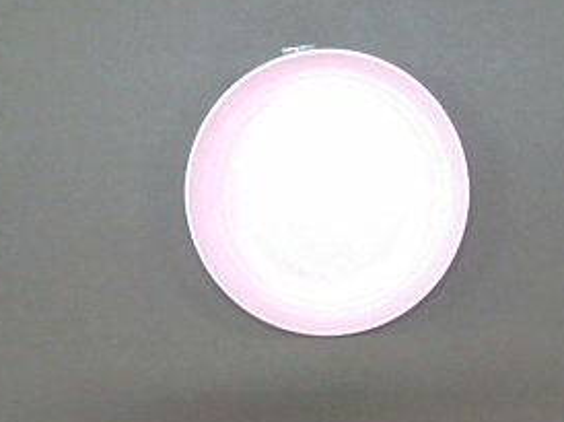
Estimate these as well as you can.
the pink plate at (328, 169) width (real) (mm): 196
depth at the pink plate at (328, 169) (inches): 22.5
